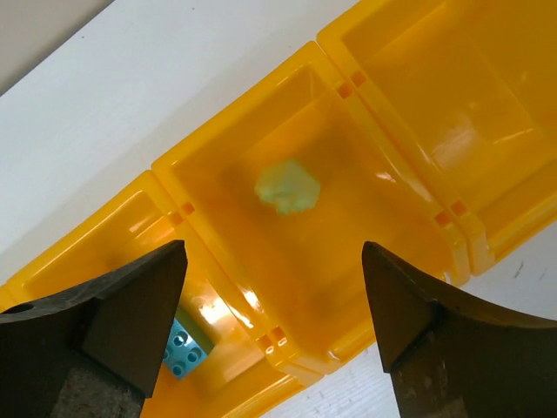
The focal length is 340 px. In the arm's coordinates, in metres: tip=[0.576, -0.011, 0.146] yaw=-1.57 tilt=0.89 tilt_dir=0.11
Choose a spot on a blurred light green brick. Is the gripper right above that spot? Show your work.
Blurred light green brick: pixel (287, 185)
Going straight down, the gripper lands at: (300, 232)
Error right in the picture ~ -0.008 m
Error up in the picture ~ 0.036 m
Picture right, in the arm's axes = (cos(yaw), sin(yaw)) = (cos(-1.57), sin(-1.57)) = (0.001, -1.000)
Picture up, in the arm's axes = (-sin(yaw), cos(yaw)) = (1.000, 0.001)
Move = error right * picture right + error up * picture up = -0.008 * (0.001, -1.000) + 0.036 * (1.000, 0.001) = (0.036, 0.008) m
New position = tip + move = (0.576, -0.011) + (0.036, 0.008) = (0.612, -0.003) m
Distance to move = sqrt(0.036**2 + 0.008**2) = 0.037 m
Lined up (within 0.02 m)? 0.037 >= 0.02, so no
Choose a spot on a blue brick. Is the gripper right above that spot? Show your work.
Blue brick: pixel (184, 348)
Going straight down, the gripper lands at: (300, 232)
Error right in the picture ~ -0.086 m
Error up in the picture ~ -0.090 m
Picture right, in the arm's axes = (cos(yaw), sin(yaw)) = (cos(-1.57), sin(-1.57)) = (0.001, -1.000)
Picture up, in the arm's axes = (-sin(yaw), cos(yaw)) = (1.000, 0.001)
Move = error right * picture right + error up * picture up = -0.086 * (0.001, -1.000) + (-0.090) * (1.000, 0.001) = (-0.090, 0.086) m
New position = tip + move = (0.576, -0.011) + (-0.090, 0.086) = (0.486, 0.075) m
Distance to move = sqrt((-0.090)**2 + 0.086**2) = 0.124 m
Lined up (within 0.02 m)? 0.124 >= 0.02, so no
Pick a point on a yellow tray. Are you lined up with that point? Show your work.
Yellow tray: pixel (218, 252)
Going straight down, the gripper lands at: (300, 232)
Error right in the picture ~ -0.040 m
Error up in the picture ~ -0.008 m
Picture right, in the arm's axes = (cos(yaw), sin(yaw)) = (cos(-1.57), sin(-1.57)) = (0.001, -1.000)
Picture up, in the arm's axes = (-sin(yaw), cos(yaw)) = (1.000, 0.001)
Move = error right * picture right + error up * picture up = -0.040 * (0.001, -1.000) + (-0.008) * (1.000, 0.001) = (-0.008, 0.040) m
New position = tip + move = (0.576, -0.011) + (-0.008, 0.040) = (0.568, 0.029) m
Distance to move = sqrt((-0.008)**2 + 0.040**2) = 0.041 m
Lined up (within 0.02 m)? 0.041 >= 0.02, so no
